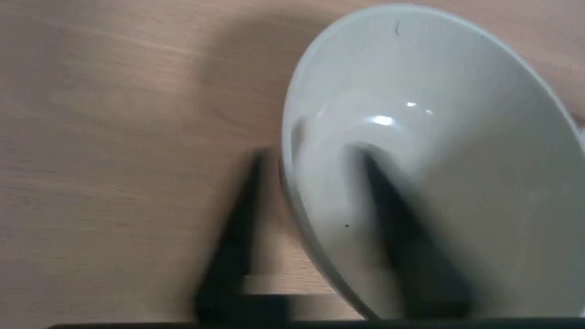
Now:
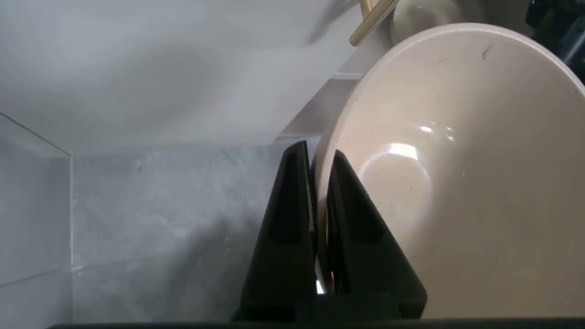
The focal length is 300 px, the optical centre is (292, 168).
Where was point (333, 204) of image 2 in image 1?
on the gripper
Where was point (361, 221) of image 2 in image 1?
on the gripper
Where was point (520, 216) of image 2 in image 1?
out of view
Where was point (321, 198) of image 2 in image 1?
moved
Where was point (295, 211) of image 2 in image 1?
on the gripper
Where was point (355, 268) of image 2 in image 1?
on the gripper
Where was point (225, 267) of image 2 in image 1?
out of view
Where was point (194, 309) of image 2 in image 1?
out of view
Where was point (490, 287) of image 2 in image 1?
out of view
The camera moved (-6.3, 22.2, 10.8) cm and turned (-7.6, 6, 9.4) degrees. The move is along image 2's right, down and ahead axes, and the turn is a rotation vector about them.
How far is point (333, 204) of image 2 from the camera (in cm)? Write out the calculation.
Match in image 1: it moves with the camera, so can't triangulate
Depth by eye ≈ 8.8 cm
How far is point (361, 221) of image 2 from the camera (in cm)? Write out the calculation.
Match in image 1: it moves with the camera, so can't triangulate
Depth by eye ≈ 8.0 cm
